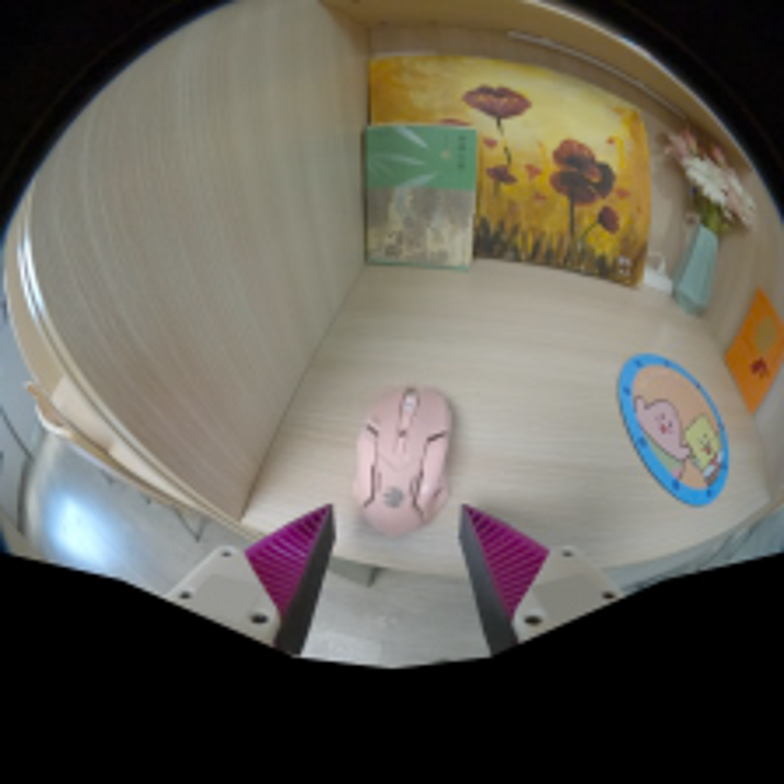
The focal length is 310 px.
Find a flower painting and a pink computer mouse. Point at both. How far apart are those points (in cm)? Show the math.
Flower painting: pixel (565, 169), depth ≈ 32.4 cm
Pink computer mouse: pixel (404, 439), depth ≈ 20.7 cm
Difference in the image plane ≈ 46.8 cm
Depth difference = 32.4 - 20.7 = 11.7 cm
Straight-line distance = √(difference in the image plane² + depth difference²) = √(46.8² + 11.7²) = 48.2 cm
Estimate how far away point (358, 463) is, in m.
0.207
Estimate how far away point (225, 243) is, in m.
0.161
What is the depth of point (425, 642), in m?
0.688
